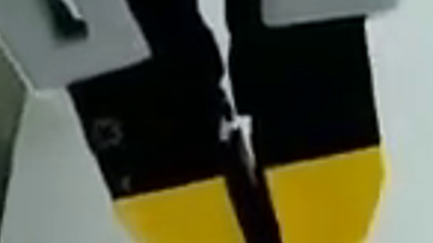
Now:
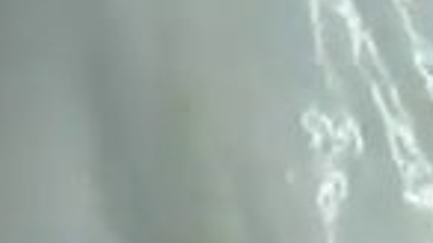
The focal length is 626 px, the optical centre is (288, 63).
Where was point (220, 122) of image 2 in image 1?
out of view
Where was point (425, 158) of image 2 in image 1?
out of view
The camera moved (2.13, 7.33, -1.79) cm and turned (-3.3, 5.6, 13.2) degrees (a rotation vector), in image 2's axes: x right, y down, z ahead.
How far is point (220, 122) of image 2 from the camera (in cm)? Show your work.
Same point in image 1: out of view, so can't triangulate
Estimated depth ≈ 21.2 cm
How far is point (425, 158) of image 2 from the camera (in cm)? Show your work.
Same point in image 1: out of view, so can't triangulate
Estimated depth ≈ 20.7 cm
